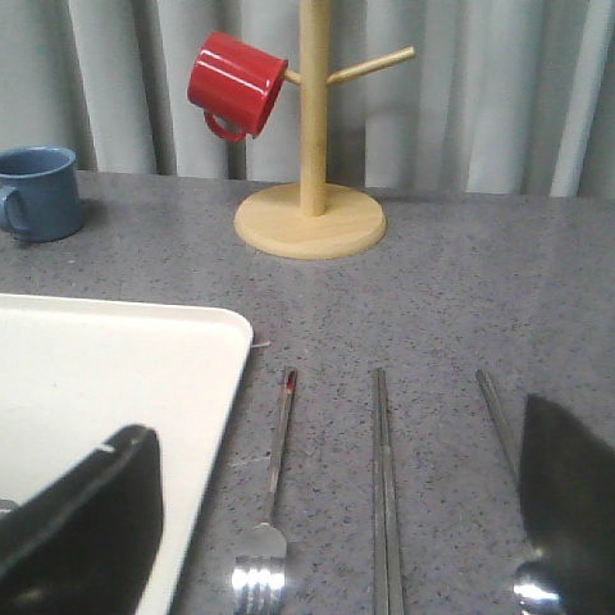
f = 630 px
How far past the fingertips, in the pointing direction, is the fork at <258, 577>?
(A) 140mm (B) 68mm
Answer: A
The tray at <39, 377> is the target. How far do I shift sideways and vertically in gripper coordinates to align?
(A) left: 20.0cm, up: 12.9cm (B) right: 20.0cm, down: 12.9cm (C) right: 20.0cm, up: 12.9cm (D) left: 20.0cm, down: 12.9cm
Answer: D
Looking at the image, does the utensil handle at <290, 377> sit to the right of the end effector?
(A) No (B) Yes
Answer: A
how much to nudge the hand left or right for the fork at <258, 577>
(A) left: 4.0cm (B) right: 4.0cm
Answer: A
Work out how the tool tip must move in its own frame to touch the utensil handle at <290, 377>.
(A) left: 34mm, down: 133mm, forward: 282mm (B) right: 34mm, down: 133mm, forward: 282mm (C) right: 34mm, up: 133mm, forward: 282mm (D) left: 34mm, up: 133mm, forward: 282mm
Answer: A
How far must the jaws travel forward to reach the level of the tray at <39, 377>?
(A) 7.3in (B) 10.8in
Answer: B
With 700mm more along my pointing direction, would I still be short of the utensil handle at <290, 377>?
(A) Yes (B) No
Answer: B
